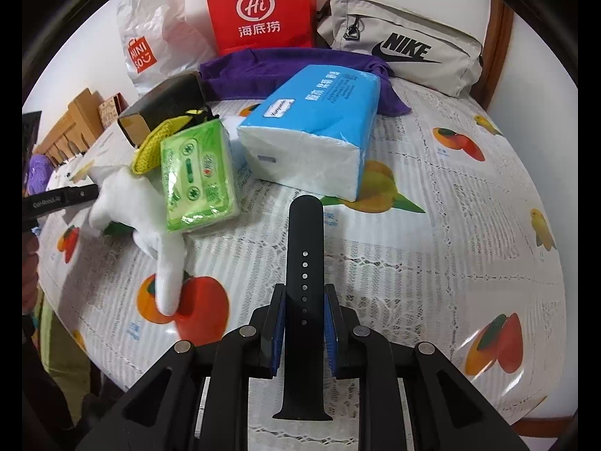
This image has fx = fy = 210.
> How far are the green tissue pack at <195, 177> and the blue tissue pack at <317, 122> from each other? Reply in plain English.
I get 8.9 centimetres.
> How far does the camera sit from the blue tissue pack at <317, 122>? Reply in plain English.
Around 12.3 centimetres.
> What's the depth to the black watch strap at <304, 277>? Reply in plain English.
11.3 centimetres from the camera.
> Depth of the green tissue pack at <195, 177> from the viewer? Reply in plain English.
Around 12.7 centimetres.
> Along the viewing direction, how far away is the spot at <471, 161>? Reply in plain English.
19.1 centimetres from the camera.
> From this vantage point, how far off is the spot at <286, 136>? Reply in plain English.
Close to 12.6 centimetres.
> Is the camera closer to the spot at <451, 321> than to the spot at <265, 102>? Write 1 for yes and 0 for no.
1
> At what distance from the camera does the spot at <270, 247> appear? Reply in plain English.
Estimated at 14.4 centimetres.
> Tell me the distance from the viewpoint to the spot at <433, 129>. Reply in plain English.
Estimated at 21.8 centimetres.
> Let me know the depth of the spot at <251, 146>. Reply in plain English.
Depth: 14.3 centimetres.
